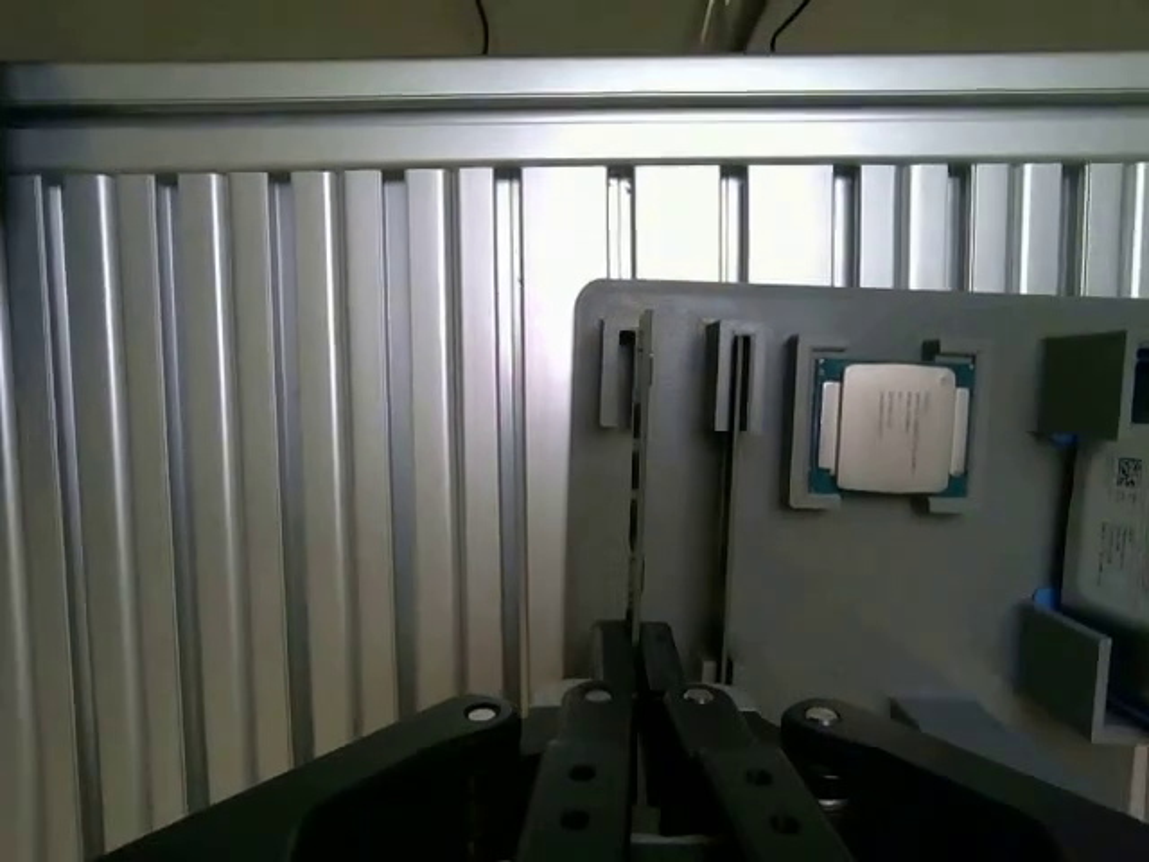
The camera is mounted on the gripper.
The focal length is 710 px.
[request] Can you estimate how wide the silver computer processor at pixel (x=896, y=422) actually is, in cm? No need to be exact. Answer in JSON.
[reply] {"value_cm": 4}
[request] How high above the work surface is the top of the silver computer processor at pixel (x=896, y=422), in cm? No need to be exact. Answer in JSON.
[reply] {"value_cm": 2}
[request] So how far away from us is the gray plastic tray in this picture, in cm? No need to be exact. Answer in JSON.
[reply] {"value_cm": 25}
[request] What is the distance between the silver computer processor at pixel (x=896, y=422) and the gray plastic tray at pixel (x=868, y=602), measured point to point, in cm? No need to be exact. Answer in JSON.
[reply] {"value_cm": 6}
